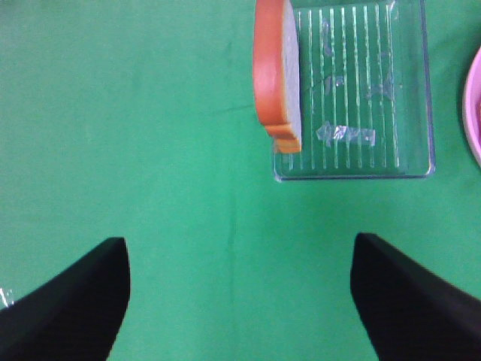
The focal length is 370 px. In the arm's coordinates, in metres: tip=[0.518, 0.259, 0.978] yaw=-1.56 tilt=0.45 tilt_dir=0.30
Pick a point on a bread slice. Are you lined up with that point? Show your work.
Bread slice: at (276, 47)
Going straight down, the gripper lands at: (267, 212)
Error right in the image ≈ 0.008 m
Error up in the image ≈ 0.119 m
Image right, in the arm's axes = (cos(yaw), sin(yaw)) = (cos(-1.56), sin(-1.56)) = (0.011, -1.000)
Image up, in the arm's axes = (-sin(yaw), cos(yaw)) = (1.000, 0.011)
Move = error right * image right + error up * image up = 0.008 * (0.011, -1.000) + 0.119 * (1.000, 0.011) = (0.119, -0.007) m
Target = tip + move = (0.518, 0.259) + (0.119, -0.007) = (0.637, 0.252) m
Distance to move = sqrt(0.119^2 + (-0.007)^2) = 0.119 m
Lined up (within 0.02 m)? 0.119 >= 0.02, so no
